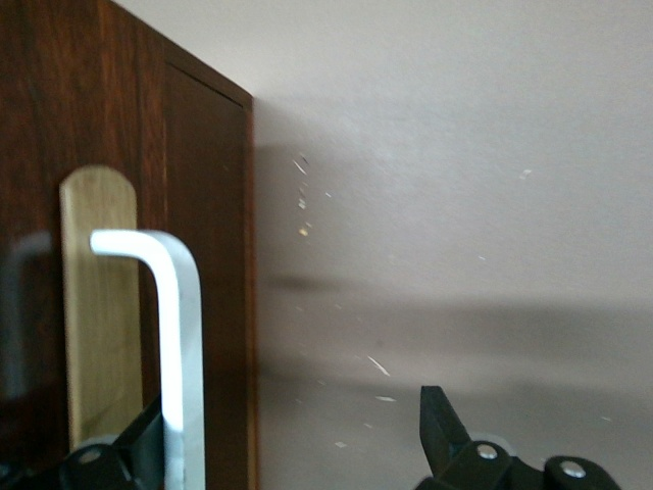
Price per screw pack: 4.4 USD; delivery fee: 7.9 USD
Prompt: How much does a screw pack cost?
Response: A screw pack costs 4.4 USD.

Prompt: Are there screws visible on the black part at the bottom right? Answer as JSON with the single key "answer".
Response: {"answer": "yes"}

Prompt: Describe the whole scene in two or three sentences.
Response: A dark brown wooden door or panel fills the left side, with a lighter wooden piece and a bent, pale metal handle on it. To the right is a plain greyish surface with small light marks and chips, crossed by soft shadows. Two black gripper fingers reach in from the bottom edge.

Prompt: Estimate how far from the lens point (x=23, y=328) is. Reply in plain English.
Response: Depth: 11.7 cm.

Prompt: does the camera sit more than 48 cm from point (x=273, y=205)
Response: No.

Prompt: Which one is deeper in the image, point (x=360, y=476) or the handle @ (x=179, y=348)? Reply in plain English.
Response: Point (x=360, y=476) is the more distant one.

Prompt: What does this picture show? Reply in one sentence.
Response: It shows a pale metal handle on a dark wooden panel beside a plain greyish wall, with black gripper fingers at the bottom edge.

